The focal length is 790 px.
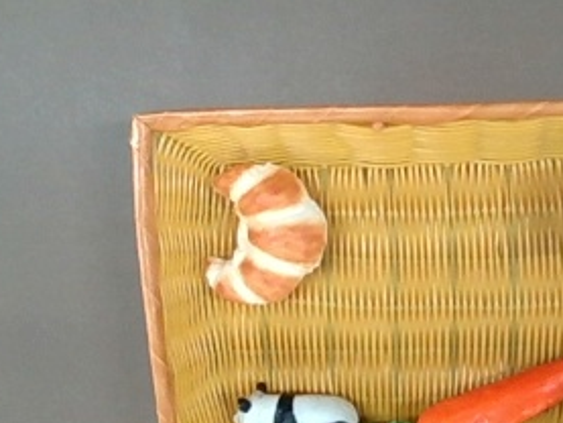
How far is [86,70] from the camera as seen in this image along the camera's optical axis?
0.612m

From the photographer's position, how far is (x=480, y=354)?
1.862ft

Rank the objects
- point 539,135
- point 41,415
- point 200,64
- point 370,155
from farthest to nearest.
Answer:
point 41,415 > point 200,64 > point 370,155 > point 539,135

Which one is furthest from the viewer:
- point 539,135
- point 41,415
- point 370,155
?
point 41,415

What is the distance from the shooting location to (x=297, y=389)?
59.6 centimetres

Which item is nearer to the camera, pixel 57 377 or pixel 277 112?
pixel 277 112

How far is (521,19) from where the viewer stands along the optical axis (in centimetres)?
55.2

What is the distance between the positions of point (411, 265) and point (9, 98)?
323mm

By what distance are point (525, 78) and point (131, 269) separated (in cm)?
32.5

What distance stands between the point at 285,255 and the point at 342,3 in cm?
18.5

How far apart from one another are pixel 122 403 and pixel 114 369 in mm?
28

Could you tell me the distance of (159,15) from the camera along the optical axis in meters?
0.599

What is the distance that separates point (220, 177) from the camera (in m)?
0.581

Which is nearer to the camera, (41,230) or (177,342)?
(177,342)

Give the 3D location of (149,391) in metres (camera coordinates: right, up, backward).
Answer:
(-0.100, -0.139, -0.618)

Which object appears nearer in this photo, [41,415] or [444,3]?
[444,3]

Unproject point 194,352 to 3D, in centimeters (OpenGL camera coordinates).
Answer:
(-6.2, -10.3, -58.4)

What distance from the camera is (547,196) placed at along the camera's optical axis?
0.552m

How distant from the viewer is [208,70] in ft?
1.954

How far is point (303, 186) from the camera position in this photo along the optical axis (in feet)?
1.862

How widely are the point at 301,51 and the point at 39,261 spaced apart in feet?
0.834

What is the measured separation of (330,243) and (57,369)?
235mm

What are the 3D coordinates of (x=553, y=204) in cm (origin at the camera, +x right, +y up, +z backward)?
(19.7, 0.6, -55.1)
